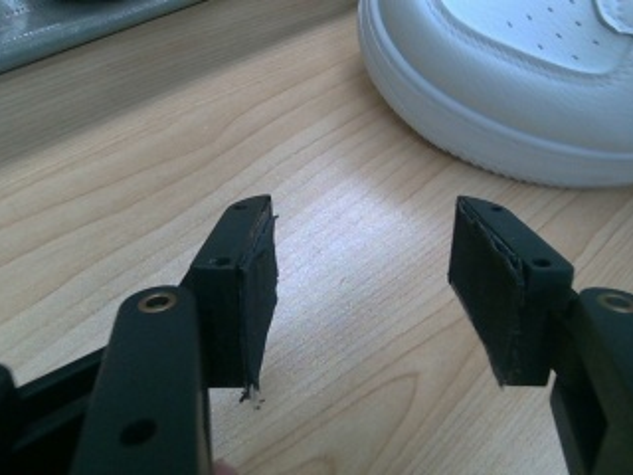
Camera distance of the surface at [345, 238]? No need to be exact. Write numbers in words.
seventeen centimetres

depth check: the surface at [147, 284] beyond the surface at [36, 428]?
yes

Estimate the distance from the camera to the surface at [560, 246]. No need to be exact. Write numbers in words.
eighteen centimetres

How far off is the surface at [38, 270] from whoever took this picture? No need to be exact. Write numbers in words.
fifteen centimetres

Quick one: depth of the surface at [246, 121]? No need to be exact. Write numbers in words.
nineteen centimetres

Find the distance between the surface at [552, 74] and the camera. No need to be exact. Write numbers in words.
seventeen centimetres

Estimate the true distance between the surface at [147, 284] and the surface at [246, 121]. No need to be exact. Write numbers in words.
eight centimetres

